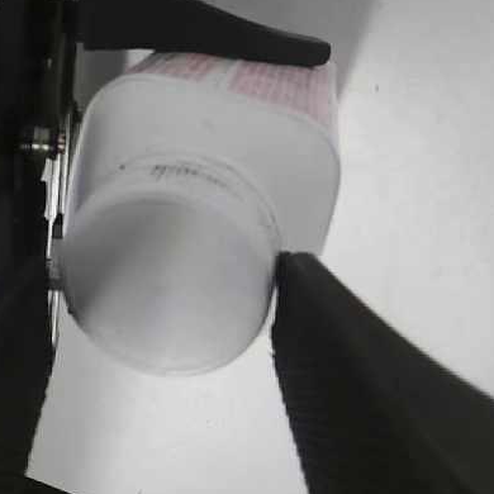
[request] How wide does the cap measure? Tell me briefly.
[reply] Probably around 3.7 cm.
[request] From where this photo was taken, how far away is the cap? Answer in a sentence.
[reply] The camera is 10.9 cm from the cap.
